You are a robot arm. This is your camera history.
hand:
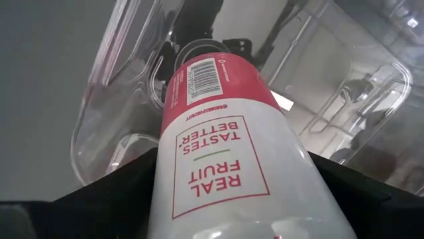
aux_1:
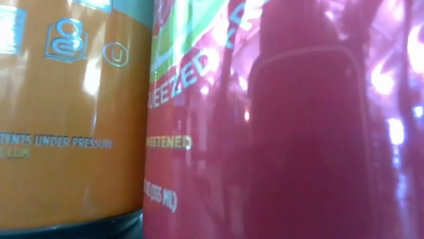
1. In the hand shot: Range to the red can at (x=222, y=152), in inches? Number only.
2.5
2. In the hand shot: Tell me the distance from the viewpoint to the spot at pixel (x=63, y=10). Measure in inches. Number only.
5.7
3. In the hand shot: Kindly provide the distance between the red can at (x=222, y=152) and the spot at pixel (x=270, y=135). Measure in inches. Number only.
0.7
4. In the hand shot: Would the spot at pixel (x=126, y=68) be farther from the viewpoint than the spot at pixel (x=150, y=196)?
yep
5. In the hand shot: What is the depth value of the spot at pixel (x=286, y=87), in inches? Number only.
7.3
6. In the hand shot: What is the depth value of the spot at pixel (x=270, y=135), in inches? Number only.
2.7
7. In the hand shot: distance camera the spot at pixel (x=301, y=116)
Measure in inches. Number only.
7.9
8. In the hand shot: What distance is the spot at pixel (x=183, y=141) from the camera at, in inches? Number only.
2.8
